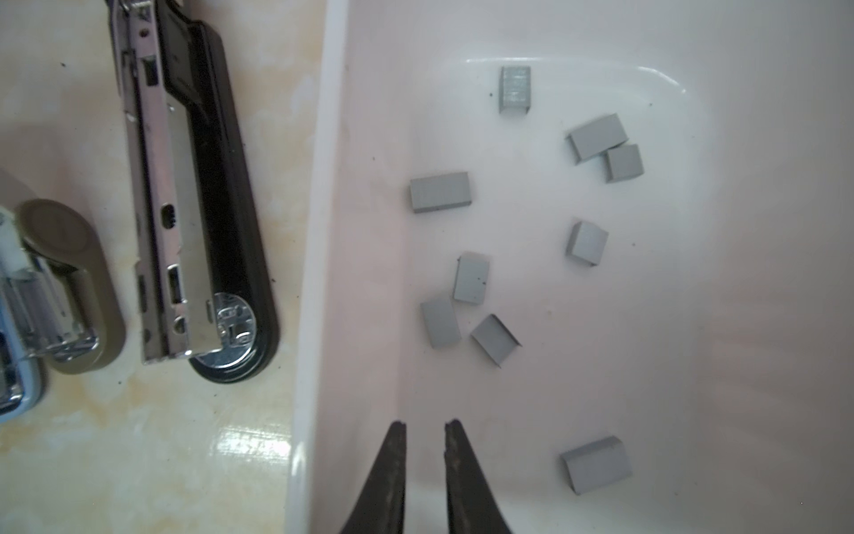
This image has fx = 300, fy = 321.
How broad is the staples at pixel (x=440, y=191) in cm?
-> 1.4 centimetres
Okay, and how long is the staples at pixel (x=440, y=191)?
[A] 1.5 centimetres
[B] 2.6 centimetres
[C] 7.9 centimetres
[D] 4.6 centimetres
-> [B]
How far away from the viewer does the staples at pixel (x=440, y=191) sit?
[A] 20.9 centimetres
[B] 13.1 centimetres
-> [B]
